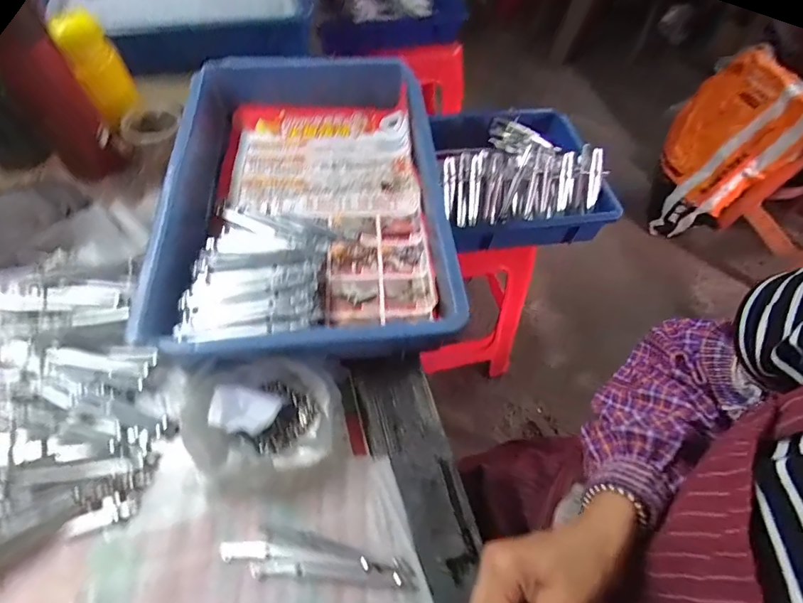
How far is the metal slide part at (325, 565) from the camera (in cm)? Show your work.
Endpoints: (220, 557), (402, 569)
Real span ≈ 14.4 cm
Apparent span = √((402 − 220)² + (569 − 557)²) = 182 px
Focal length ≈ 450 px
Depth = focal length × real span / apparent span = 450 × 14.4 / 182 = 35.6 cm
